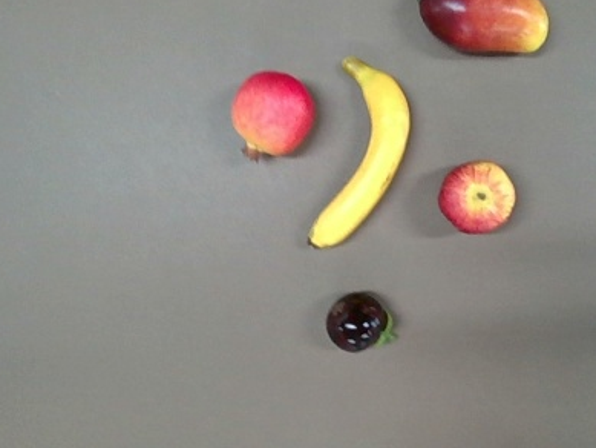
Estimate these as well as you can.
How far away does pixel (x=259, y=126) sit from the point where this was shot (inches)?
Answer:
22.4 in
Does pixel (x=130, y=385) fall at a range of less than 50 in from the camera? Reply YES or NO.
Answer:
YES
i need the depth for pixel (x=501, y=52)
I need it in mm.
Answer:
590 mm
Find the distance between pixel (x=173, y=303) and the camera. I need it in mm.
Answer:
664 mm
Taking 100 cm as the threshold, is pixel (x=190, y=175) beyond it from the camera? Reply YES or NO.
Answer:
NO
